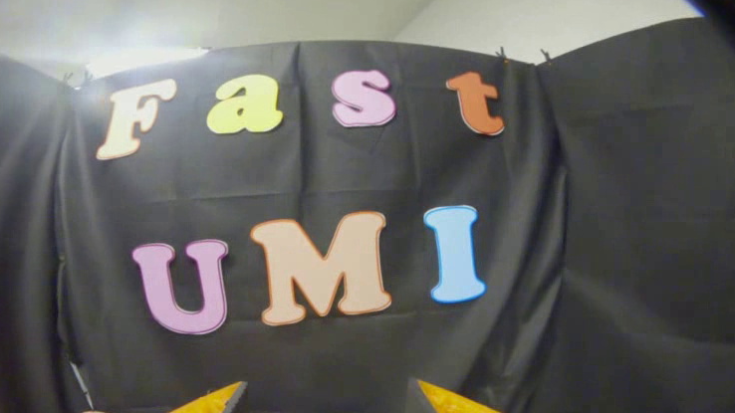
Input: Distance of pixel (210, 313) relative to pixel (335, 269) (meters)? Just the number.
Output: 0.378
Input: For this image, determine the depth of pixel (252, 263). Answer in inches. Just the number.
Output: 32.2
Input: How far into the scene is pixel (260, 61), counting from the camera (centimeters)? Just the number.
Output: 93.4
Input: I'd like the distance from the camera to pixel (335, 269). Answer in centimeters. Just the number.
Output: 85.1
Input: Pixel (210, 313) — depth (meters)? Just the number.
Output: 0.772
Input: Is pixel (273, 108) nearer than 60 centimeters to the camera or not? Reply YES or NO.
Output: NO
